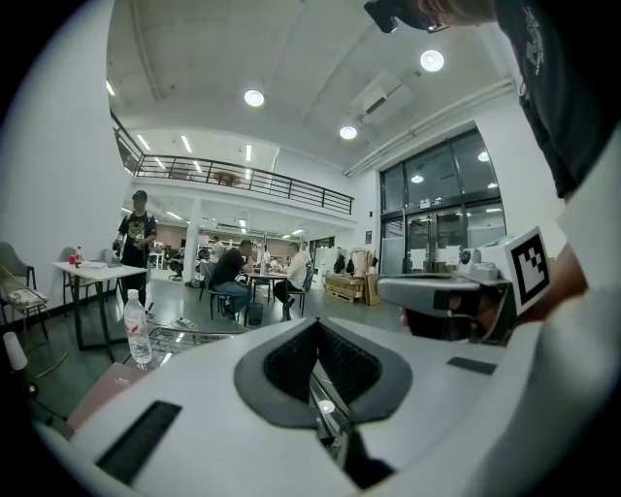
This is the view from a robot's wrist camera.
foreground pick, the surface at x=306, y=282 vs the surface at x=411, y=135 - the surface at x=306, y=282
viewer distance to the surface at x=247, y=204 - 3.88m
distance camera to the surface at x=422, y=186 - 3.45m
